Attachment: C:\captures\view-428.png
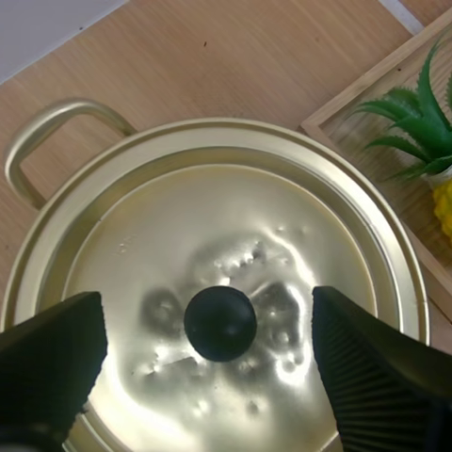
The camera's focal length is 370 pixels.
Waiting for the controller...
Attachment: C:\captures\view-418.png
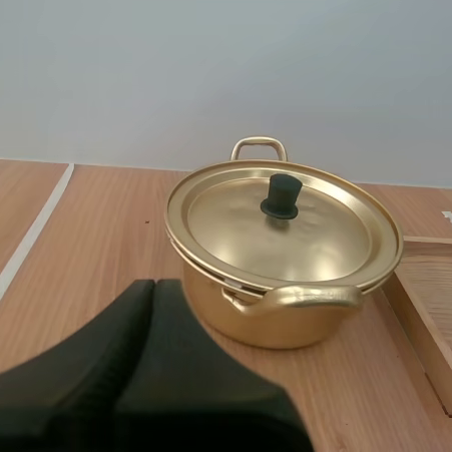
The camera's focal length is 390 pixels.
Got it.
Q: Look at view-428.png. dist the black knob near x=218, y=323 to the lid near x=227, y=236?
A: roughly 4.3 cm
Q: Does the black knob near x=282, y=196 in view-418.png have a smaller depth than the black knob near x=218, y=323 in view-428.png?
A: no
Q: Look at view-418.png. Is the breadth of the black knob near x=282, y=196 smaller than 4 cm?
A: yes
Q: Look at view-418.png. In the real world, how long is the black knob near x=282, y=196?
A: roughly 3.4 cm
